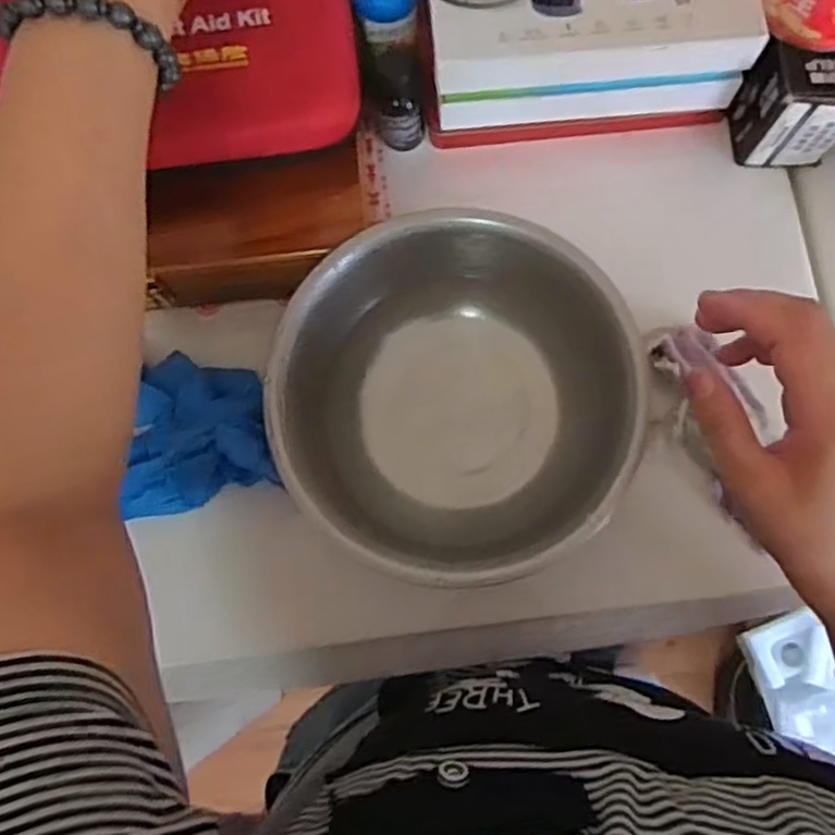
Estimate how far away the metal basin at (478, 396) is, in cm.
46.5
